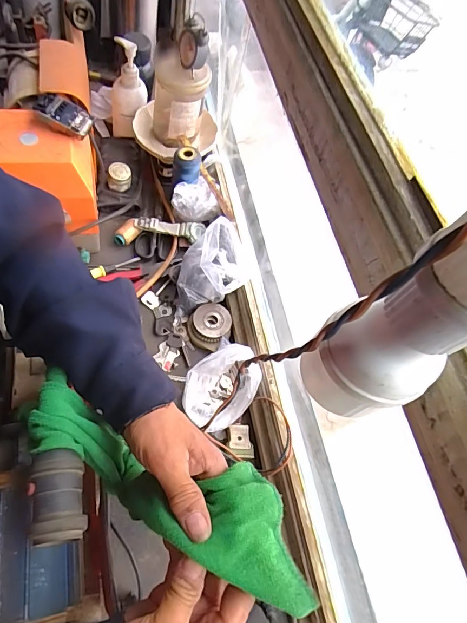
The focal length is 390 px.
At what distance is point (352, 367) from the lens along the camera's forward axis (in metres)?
0.201

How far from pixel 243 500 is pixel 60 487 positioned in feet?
0.436

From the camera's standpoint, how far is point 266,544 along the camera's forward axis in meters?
0.290

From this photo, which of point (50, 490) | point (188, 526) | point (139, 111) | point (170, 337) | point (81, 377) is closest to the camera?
point (50, 490)

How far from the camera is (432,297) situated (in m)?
0.156

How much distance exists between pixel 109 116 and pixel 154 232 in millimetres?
252

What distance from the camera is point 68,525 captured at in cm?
23.9

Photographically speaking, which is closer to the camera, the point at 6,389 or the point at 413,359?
the point at 413,359

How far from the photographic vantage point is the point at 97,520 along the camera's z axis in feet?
1.344

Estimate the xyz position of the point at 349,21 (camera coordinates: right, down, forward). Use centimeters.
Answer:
(45.8, -121.6, 176.4)

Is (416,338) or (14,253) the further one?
(14,253)

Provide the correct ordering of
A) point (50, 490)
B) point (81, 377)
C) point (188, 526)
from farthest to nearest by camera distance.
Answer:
point (81, 377) > point (188, 526) > point (50, 490)

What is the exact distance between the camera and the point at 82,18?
0.559 meters

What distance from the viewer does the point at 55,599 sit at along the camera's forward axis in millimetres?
280

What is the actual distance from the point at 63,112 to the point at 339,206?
1.264 ft

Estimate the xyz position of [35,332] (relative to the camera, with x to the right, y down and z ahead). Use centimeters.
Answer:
(-16.7, 1.8, 30.2)

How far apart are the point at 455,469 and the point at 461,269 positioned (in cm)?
14.0

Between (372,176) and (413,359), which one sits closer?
(413,359)

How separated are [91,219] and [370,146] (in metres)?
0.379

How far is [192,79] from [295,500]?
0.578 metres

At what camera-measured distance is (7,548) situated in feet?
0.902

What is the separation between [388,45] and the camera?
5.757 feet

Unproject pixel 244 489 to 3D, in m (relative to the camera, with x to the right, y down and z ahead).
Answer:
(0.005, 0.137, 0.301)
